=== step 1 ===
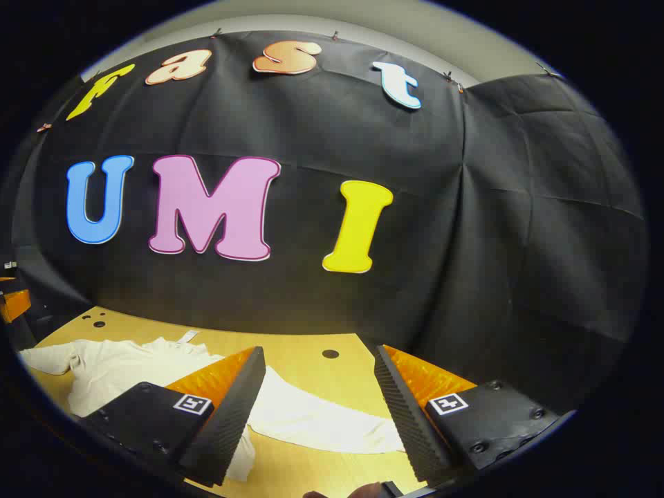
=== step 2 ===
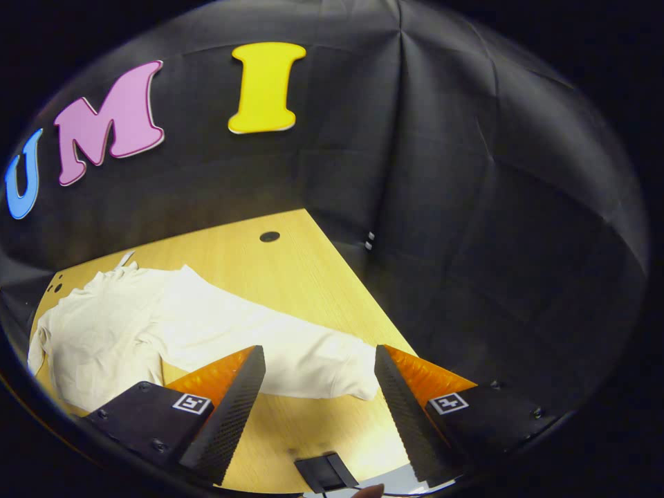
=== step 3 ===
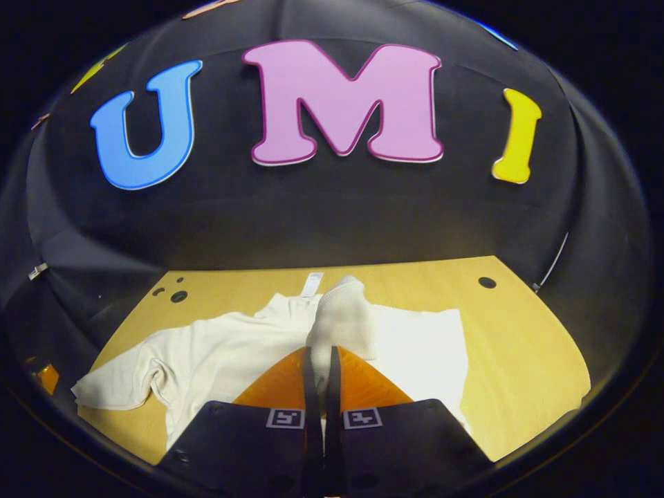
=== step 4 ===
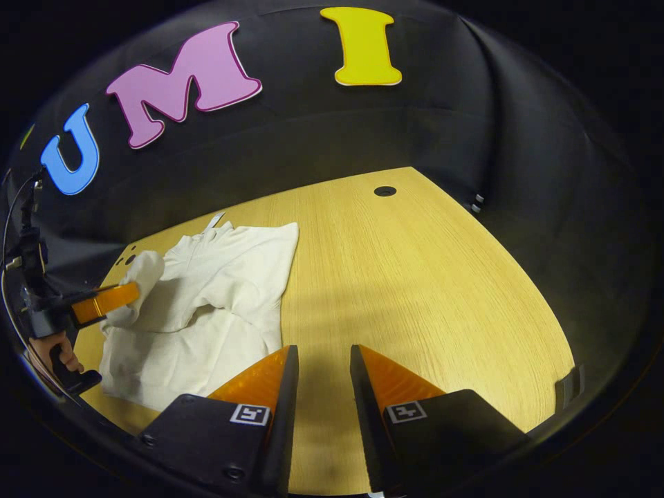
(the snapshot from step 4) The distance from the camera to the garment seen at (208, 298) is 296 mm.
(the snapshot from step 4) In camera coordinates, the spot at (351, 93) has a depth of 394 mm.
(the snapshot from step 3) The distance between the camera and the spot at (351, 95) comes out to 299 mm.
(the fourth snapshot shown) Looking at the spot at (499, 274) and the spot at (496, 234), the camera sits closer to the spot at (499, 274).
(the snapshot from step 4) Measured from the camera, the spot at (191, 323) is 297 mm away.
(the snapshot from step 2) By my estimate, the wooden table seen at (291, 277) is 440 mm from the camera.
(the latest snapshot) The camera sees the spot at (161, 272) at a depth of 317 mm.
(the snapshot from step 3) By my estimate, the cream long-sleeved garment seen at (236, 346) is 359 mm from the camera.
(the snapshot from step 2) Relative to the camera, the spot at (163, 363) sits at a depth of 237 mm.
